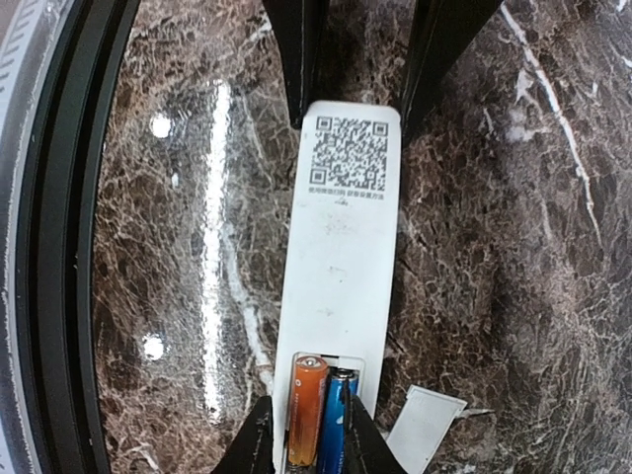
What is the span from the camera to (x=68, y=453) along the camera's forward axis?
12.7 centimetres

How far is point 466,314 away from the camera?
0.125 m

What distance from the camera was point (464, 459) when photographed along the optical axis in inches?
4.69

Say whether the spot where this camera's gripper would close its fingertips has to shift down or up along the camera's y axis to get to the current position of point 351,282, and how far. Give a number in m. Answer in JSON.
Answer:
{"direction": "up", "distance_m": 0.038}

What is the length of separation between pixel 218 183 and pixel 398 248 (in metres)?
0.076

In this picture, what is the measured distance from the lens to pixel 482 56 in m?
0.133

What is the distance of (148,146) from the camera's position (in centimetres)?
13.7

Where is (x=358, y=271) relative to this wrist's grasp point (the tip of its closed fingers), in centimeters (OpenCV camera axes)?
(1.6, -4.1, 1.3)

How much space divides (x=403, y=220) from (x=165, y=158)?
0.103 metres

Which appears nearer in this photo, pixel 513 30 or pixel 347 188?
pixel 347 188

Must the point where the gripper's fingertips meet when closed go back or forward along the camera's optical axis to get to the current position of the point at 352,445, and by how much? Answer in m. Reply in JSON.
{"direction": "back", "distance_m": 0.022}

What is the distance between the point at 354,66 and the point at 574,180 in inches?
4.66

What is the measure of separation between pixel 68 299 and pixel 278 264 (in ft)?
0.347

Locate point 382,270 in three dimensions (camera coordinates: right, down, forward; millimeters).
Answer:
(24, 10, 106)

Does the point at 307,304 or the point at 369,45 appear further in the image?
the point at 369,45

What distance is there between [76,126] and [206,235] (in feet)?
0.314

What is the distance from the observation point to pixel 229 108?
13.6 centimetres

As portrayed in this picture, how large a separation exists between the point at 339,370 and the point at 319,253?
39 mm

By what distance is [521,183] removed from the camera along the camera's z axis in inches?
5.02

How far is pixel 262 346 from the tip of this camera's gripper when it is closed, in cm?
4.0

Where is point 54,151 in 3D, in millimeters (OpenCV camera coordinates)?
(-131, -45, 139)

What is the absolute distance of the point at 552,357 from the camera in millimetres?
121

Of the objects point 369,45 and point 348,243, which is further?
point 369,45

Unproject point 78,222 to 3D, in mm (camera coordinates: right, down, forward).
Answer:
(-109, -7, 137)

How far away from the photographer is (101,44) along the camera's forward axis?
143 millimetres
